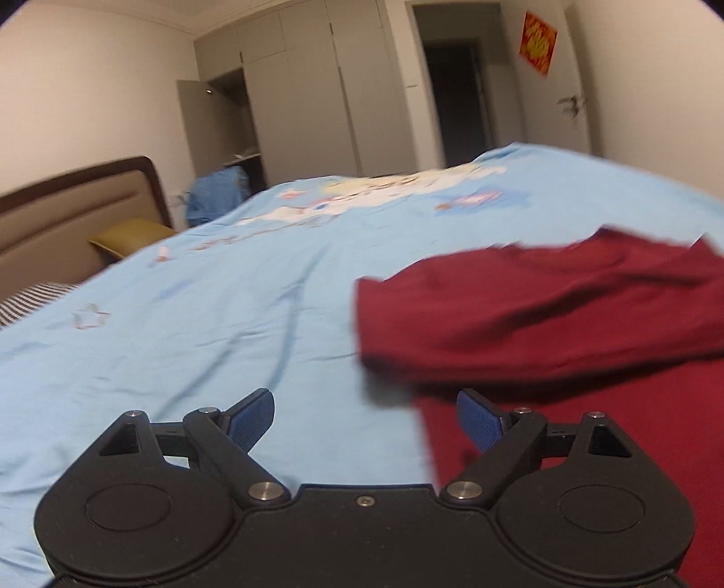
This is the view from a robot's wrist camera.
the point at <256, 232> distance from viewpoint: 90.5 centimetres.
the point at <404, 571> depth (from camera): 4.3 centimetres.
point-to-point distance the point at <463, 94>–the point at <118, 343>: 465.4 centimetres.
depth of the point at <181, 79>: 215.1 centimetres.
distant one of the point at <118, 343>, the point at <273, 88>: The point at <273, 88>.
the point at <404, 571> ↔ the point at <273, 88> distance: 334.3 centimetres.
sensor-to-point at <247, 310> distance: 38.4 centimetres.
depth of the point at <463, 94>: 365.6 centimetres.
